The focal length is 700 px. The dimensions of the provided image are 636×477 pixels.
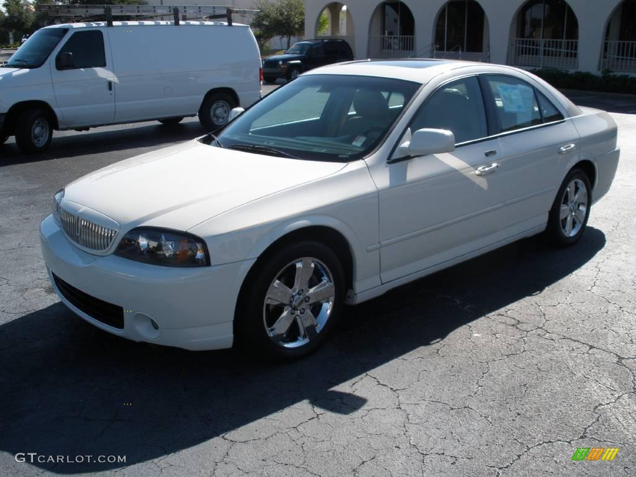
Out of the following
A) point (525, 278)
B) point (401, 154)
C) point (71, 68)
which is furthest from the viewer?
point (71, 68)

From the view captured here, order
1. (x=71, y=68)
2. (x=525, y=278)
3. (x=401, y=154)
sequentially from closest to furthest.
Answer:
(x=401, y=154)
(x=525, y=278)
(x=71, y=68)

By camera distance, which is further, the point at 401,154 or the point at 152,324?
the point at 401,154

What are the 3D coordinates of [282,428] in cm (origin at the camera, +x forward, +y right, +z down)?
(349, -18, 96)

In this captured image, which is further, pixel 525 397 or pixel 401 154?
pixel 401 154

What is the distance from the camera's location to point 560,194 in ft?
19.2

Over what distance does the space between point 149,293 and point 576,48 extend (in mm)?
24747

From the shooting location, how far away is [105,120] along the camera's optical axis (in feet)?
40.1

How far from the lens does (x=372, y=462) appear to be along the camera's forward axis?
3.22 meters

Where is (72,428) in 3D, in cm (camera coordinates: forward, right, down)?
(347, -122, 95)

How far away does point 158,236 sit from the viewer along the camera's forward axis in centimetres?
370

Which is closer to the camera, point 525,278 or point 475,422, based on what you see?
point 475,422

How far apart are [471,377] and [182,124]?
1210 cm

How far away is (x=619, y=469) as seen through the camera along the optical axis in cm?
319

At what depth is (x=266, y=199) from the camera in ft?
12.7

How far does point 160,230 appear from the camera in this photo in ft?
12.1

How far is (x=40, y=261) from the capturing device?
19.5 ft

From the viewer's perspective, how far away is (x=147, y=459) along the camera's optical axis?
10.6 ft

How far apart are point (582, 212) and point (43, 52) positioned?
30.0ft

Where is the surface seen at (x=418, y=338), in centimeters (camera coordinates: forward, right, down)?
(449, 65, 65)

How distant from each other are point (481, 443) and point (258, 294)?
4.56 ft

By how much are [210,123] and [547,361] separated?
10.5 m

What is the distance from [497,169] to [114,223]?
2.76 m
